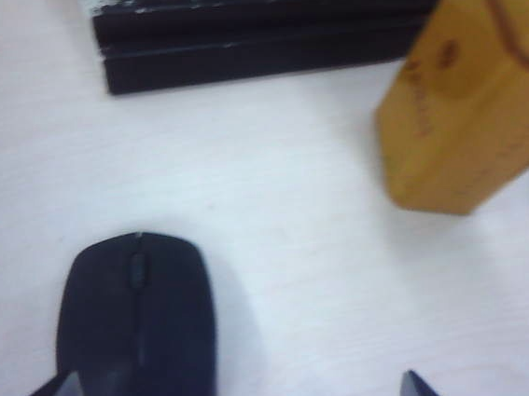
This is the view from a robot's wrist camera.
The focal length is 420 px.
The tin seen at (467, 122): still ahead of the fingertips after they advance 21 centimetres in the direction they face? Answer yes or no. no
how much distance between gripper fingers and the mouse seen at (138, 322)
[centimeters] 8.2 centimetres
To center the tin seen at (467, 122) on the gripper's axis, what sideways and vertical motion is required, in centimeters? right 9.4 centimetres; up 1.9 centimetres
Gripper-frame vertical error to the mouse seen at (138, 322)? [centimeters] down 3.9 centimetres
